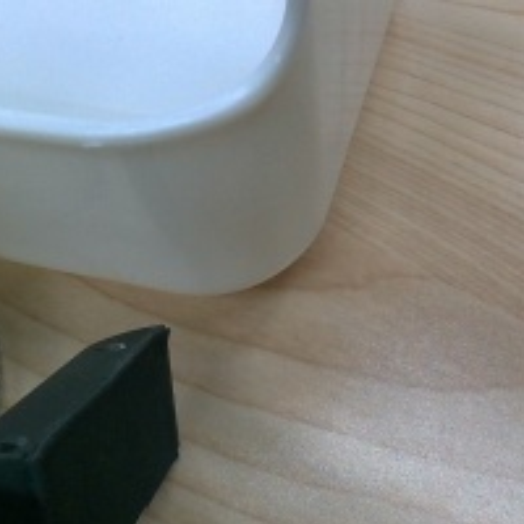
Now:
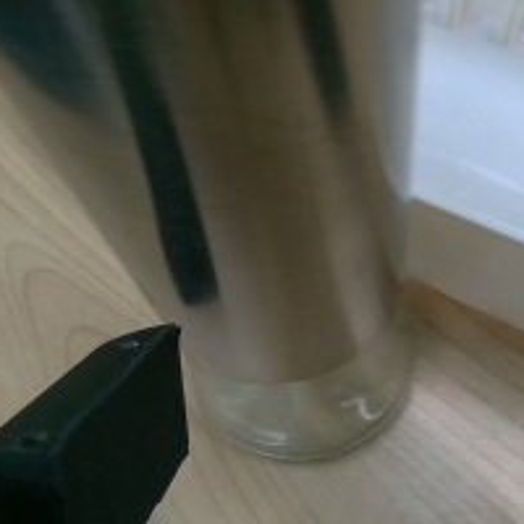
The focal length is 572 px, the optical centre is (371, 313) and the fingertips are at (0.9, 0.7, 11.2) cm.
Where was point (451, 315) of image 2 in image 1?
[72, 295]
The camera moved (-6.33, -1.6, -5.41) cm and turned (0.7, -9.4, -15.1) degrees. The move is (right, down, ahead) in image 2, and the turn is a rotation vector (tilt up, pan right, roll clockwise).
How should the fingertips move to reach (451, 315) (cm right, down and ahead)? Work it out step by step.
Same point in image 1: (72, 295)
Lens distortion: small
Without the rotation = (72, 295) rotated by (-0.7, 9.4, 15.1) degrees = (195, 243)
Disparity in x = 195 - 451 = -256 px
Pixels from centre = 195 - 371 = -176 px
Depth = (focal length · move right - pixels from centre · move ahead) / disparity = (572 · (-6.33) - (-176) · (-5.41)) / (-256) = (-3620.76 - 952.16) / (-256) = -4572.92 / (-256) = 17.9 cm
Right of the camera = (x - centre x) · depth / focal length = (451 - 371) · 17.9 / 572 = 2.5 cm
Down from the camera = (y - centre y) · depth / focal length = (315 - 313) · 17.9 / 572 = 0.1 cm
Offset = (right, down, depth) - fingertips = (2.5, 0.1, 17.9) - (0.9, 0.7, 11.2) = (1.6, -0.6, 6.7) cm
If I closed now, would that point be between the fingertips? no
